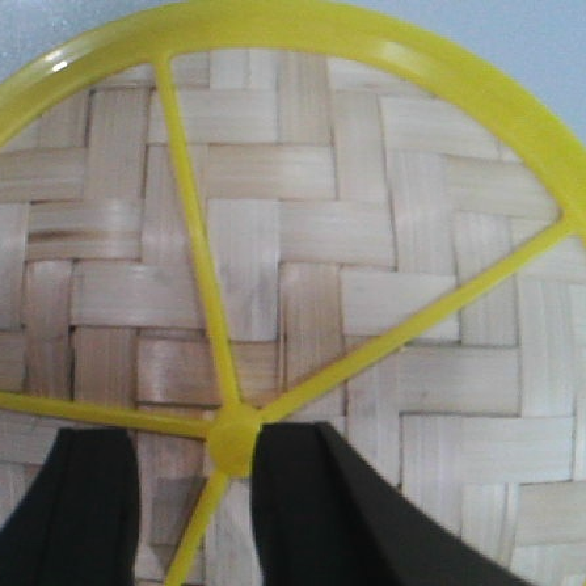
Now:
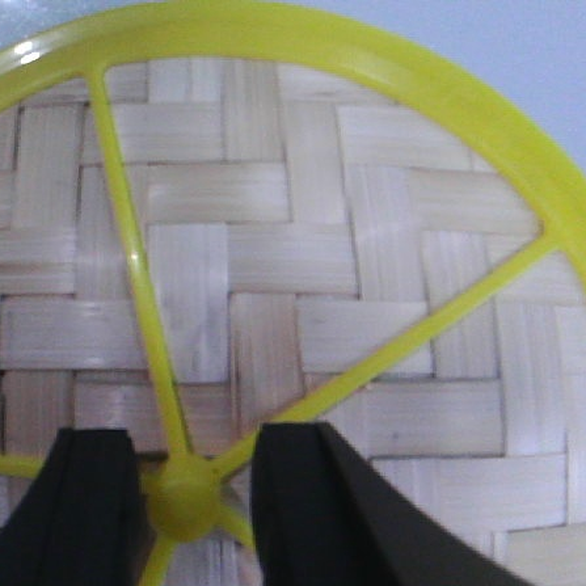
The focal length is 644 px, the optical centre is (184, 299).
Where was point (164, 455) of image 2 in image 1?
[217, 404]
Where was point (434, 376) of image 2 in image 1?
[460, 343]
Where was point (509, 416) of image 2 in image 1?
[526, 380]
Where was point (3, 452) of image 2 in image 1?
[72, 399]
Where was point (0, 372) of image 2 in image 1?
[71, 328]
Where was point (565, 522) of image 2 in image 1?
[571, 478]
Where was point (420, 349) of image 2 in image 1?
[449, 317]
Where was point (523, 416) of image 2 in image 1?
[539, 381]
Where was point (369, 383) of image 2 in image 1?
[402, 346]
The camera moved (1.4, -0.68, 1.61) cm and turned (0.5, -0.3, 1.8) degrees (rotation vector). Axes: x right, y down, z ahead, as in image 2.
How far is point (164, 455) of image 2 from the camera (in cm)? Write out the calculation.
Same point in image 1: (217, 404)
Lens distortion: small
Corrected for the turn = (217, 404) rotated by (-0.5, 0.3, -1.8) degrees = (224, 409)
Parallax in x = 224 − 164 = 60 px
Pixels from centre = 224 − 184 = 40 px
Depth = (focal length × move right − pixels from centre × move ahead) / parallax = (644 × 1.4 − 40 × 1.61) / 60 = (901.6 − 64.4) / 60 = 837.2 / 60 = 14.0 cm
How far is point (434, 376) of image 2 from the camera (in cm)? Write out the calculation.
Same point in image 1: (460, 343)
Lens distortion: small
Corrected for the turn = (460, 343) rotated by (-0.5, 0.3, -1.8) degrees = (465, 340)
Parallax in y = 340 − 376 = -36 px
Pixels from centre = 340 − 299 = 41 px
Depth = (focal length × move down − pixels from centre × move ahead) / parallax = (644 × (-0.68) − 41 × 1.61) / (-36) = (-437.92 − 66.01) / (-36) = -503.93 / (-36) = 14.0 cm
